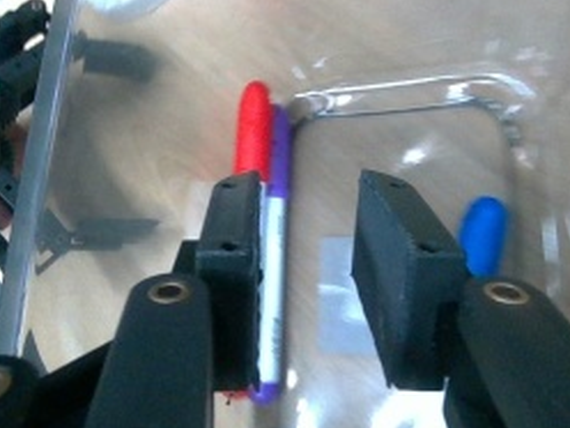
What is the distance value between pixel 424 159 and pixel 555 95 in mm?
60

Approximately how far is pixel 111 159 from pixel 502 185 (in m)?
0.209

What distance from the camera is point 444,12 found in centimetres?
24.0

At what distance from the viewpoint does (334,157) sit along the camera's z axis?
24.4cm

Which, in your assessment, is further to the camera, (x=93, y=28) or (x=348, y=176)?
(x=93, y=28)

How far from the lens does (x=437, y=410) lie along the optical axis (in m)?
0.206

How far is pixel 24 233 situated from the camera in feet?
0.422

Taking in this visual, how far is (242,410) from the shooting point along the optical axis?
23.4 centimetres

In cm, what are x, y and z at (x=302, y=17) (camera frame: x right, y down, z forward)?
(0.9, -10.6, 26.6)

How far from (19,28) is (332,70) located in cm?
16.6

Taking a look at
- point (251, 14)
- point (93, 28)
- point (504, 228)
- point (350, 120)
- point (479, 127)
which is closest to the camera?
point (504, 228)

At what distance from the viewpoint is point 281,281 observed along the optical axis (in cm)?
23.5

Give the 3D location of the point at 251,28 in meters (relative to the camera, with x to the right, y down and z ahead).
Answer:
(-0.019, -0.104, 0.275)

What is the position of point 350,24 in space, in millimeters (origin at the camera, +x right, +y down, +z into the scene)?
(34, -98, 255)

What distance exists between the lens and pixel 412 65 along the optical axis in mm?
240

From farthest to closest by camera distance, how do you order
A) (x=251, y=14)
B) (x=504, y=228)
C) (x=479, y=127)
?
(x=251, y=14) → (x=479, y=127) → (x=504, y=228)

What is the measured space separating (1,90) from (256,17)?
13.9 centimetres

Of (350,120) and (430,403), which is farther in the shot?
(350,120)

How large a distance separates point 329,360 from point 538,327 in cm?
16.9

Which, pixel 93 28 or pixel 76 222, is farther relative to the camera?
pixel 93 28

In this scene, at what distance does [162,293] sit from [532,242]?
18.2cm

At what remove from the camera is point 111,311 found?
10.56 inches

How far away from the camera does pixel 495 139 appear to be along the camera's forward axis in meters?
0.221
